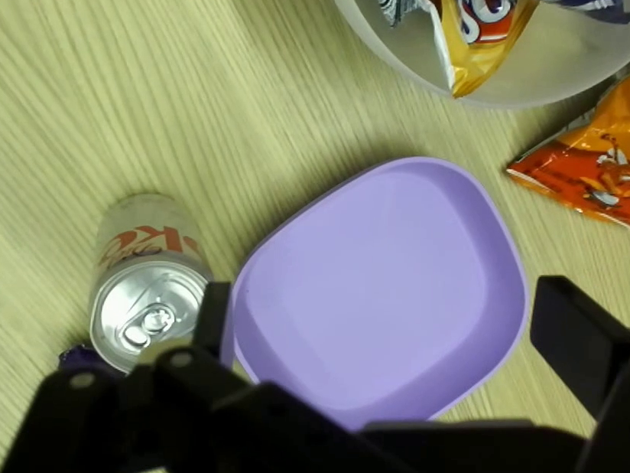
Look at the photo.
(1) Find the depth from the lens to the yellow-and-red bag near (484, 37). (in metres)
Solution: 0.255
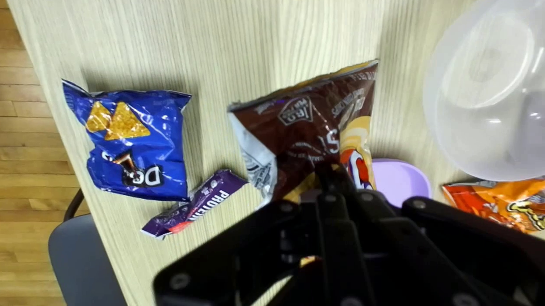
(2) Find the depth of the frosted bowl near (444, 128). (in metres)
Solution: 0.347
